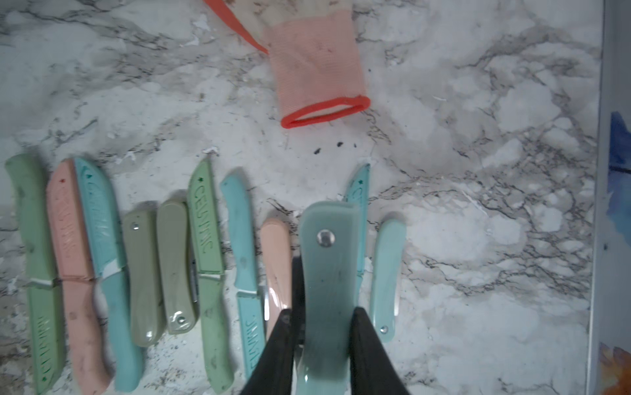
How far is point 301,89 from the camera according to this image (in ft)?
0.543

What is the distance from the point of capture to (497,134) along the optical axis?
19.4cm

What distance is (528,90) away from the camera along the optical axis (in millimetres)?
194

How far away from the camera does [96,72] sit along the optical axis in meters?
0.169

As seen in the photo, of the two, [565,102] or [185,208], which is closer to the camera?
[185,208]

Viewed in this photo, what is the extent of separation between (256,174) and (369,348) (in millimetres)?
142

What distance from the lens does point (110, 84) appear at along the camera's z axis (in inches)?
6.69

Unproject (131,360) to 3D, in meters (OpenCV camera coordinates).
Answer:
(-0.144, 0.118, 0.171)

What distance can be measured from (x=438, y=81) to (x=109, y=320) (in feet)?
1.043

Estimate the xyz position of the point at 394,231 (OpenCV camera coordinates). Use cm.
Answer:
(6.5, 2.8, 18.7)

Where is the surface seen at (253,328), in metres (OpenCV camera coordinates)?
(-0.051, 0.099, 0.179)

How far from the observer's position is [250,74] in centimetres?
17.7

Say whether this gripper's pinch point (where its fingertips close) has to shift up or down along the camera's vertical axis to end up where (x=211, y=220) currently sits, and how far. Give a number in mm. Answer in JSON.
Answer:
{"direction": "up", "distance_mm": 33}

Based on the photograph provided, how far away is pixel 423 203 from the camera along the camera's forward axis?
192mm

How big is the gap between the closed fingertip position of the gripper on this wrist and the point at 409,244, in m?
0.127

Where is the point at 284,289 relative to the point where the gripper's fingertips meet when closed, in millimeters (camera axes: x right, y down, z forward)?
(-26, 18, 79)

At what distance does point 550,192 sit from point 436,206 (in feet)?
0.355

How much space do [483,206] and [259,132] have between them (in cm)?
20.3

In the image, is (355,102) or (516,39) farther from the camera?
(516,39)

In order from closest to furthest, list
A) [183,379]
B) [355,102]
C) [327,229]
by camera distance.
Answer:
1. [327,229]
2. [355,102]
3. [183,379]

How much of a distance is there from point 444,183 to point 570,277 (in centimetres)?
14.8

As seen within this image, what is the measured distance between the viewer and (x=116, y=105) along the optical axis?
17.1cm

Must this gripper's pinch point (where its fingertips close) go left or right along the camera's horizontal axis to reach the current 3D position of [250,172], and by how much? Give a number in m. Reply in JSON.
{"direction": "left", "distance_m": 0.055}

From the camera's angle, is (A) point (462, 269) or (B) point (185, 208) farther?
(A) point (462, 269)

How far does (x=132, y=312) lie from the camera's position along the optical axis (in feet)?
0.549

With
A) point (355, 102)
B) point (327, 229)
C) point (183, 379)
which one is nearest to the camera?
point (327, 229)
